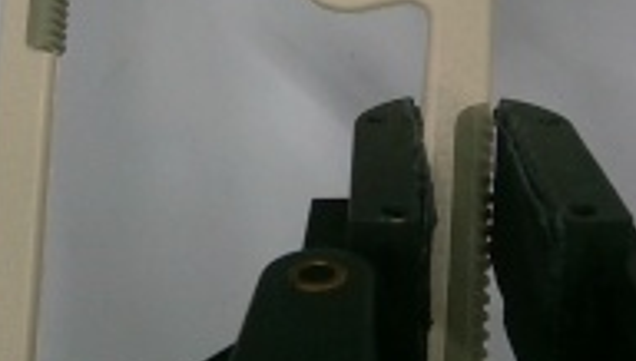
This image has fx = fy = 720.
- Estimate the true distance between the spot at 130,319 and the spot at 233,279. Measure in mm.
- 22 millimetres
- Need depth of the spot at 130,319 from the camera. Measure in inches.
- 6.0 inches
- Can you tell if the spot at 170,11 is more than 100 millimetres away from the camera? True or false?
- true
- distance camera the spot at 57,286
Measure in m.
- 0.156 metres
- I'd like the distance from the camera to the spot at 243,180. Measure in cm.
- 15.4 centimetres
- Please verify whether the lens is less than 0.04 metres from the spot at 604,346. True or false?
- false
